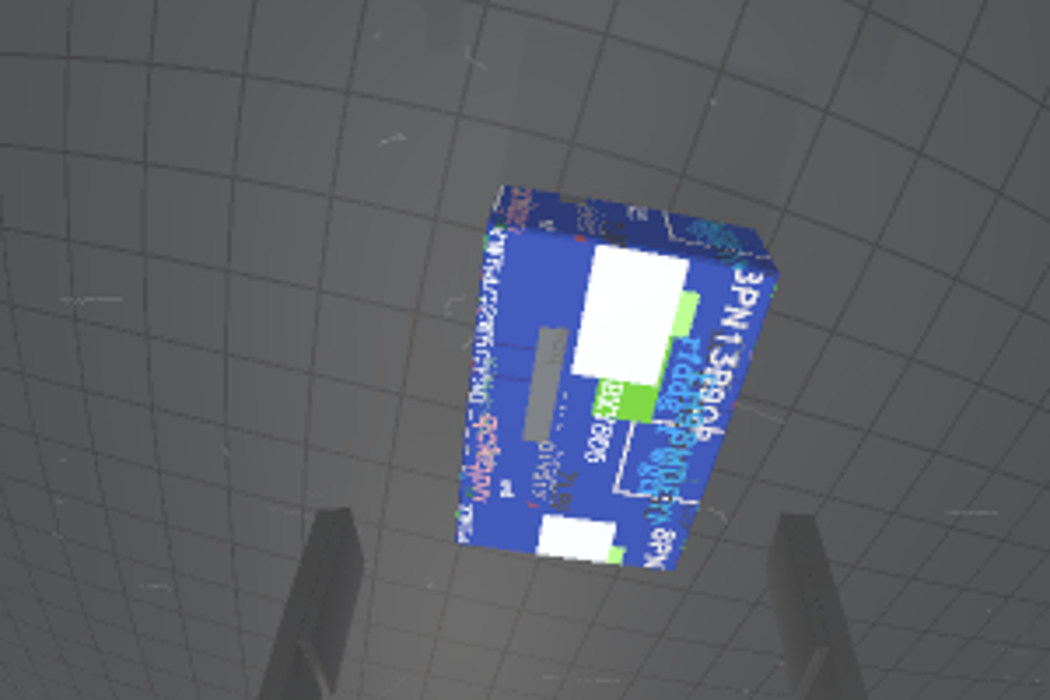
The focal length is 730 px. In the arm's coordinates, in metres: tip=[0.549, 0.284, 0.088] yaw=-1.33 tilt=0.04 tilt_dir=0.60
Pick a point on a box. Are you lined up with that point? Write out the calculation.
Box: at (603, 376)
Spot straight below the gripper: (569, 427)
Gap right in the image ≈ 0.008 m
Gap up in the image ≈ 0.015 m
Image right, in the arm's axes = (cos(yaw), sin(yaw)) = (cos(-1.33), sin(-1.33)) = (0.238, -0.971)
Image up, in the arm's axes = (-sin(yaw), cos(yaw)) = (0.971, 0.238)
Move = gap right × image right + gap up × image up = 0.008 × (0.238, -0.971) + 0.015 × (0.971, 0.238) = (0.016, -0.004) m
Target = tip + move = (0.549, 0.284) + (0.016, -0.004) = (0.565, 0.280) m
Distance to move = √(0.016² + (-0.004)²) = 0.016 m
Lined up (within 0.02 m)? 0.016 < 0.02, so yes
